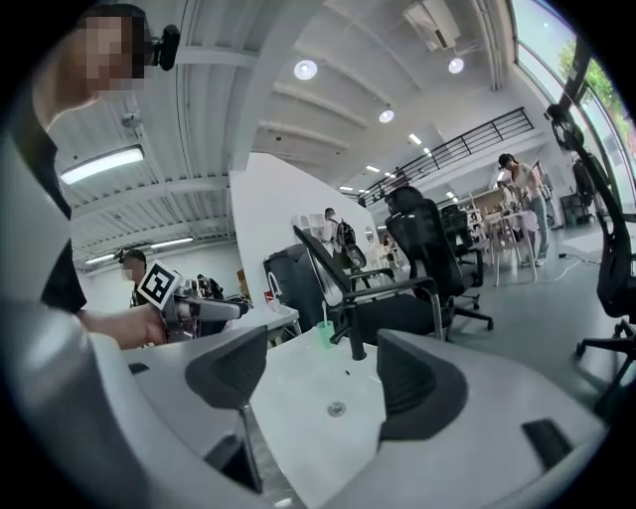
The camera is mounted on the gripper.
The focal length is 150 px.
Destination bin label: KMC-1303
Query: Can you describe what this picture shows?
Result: A fisheye view over a gripper's two dark-tipped jaws at a white table, in a bright, high-ceilinged workspace with black office chairs and several people.
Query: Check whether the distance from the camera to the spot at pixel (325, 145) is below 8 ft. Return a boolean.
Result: False
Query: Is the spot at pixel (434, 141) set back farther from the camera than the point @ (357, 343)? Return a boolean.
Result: True
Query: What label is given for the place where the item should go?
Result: KMC-1303
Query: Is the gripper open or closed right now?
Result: It's open.
